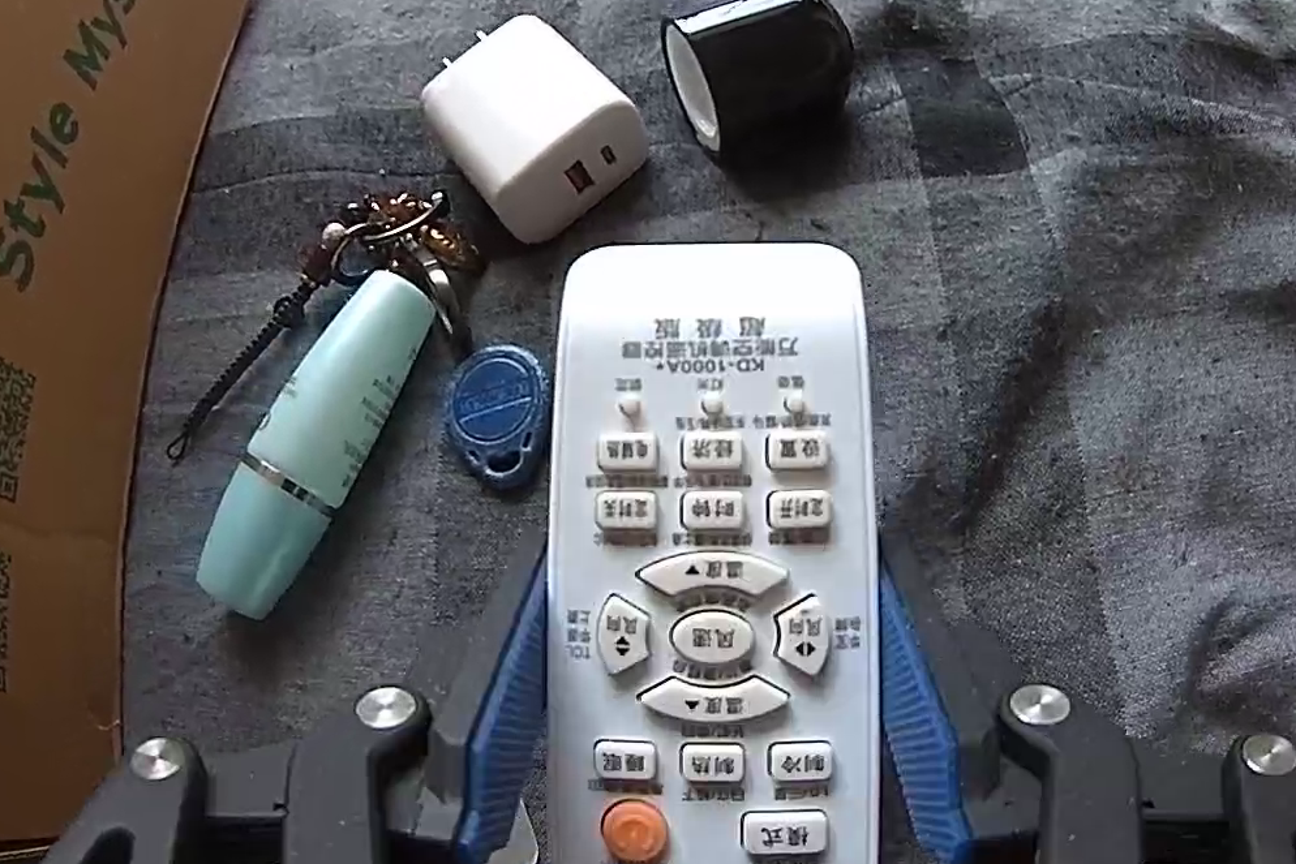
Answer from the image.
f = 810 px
Prompt: If the blue round tag at [501, 391] were put where the remote is and the remote where the blue round tag at [501, 391] is, would the remote be moving toward the camera?
Response: no

Prompt: Flicking between left and right images of a stereo camera here, which would appear to jump more: the remote or the blue round tag at [501, 391]?
Response: the remote

Prompt: Which side of the blue round tag at [501, 391], left or right in the image, would need padding to protect it from a sideways knock against the remote?
Response: right

Prompt: A vertical partition drawn in the image halfway between the remote and the blue round tag at [501, 391] splits the picture in two. Which part holds the remote: left or right?
Response: right

